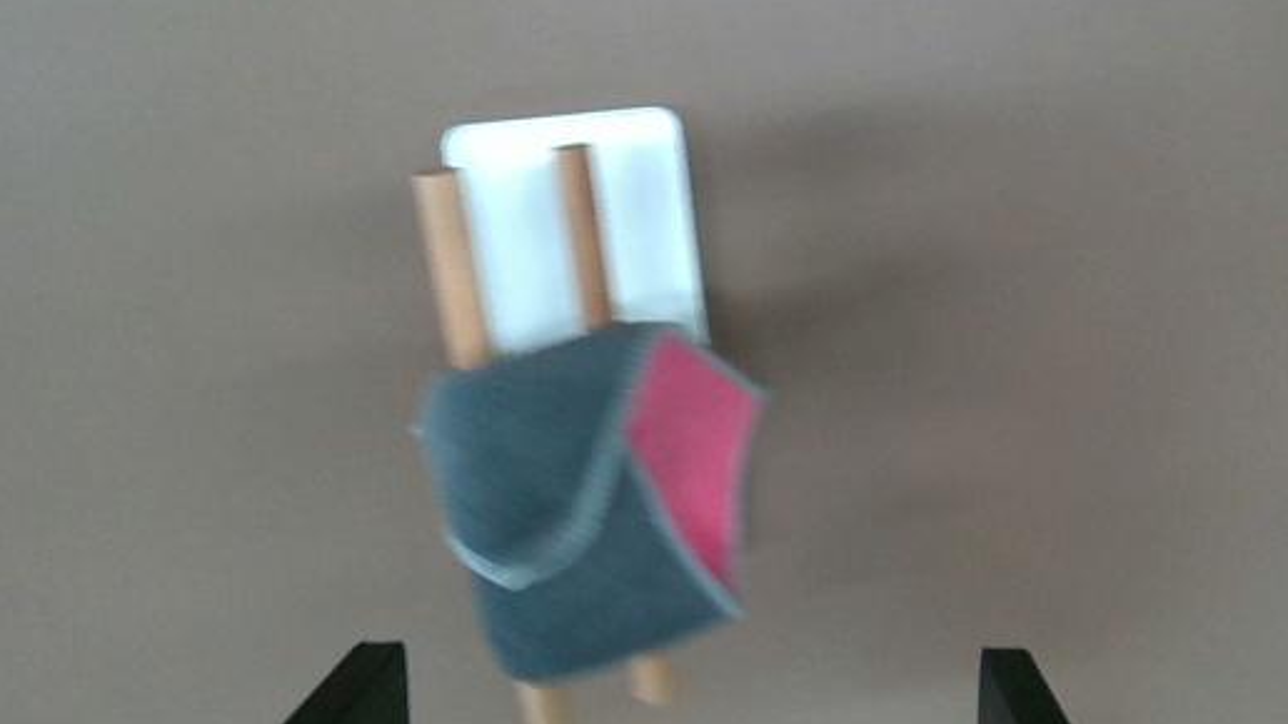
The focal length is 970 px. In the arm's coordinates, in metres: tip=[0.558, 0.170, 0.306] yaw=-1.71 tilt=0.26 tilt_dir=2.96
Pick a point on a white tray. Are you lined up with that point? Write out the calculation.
White tray: pixel (505, 158)
Where the gripper would land: (741, 208)
Offset right in the picture ≈ -0.106 m
Offset up in the picture ≈ 0.028 m
Picture right, in the arm's axes = (cos(yaw), sin(yaw)) = (cos(-1.71), sin(-1.71)) = (-0.139, -0.990)
Picture up, in the arm's axes = (-sin(yaw), cos(yaw)) = (0.990, -0.139)
Move = offset right * picture right + offset up * picture up = -0.106 * (-0.139, -0.990) + 0.028 * (0.990, -0.139) = (0.042, 0.101) m
New position = tip + move = (0.558, 0.170) + (0.042, 0.101) = (0.600, 0.271) m
Distance to move = sqrt(0.042^2 + 0.101^2) = 0.109 m
Lined up (within 0.02 m)? 0.109 >= 0.02, so no
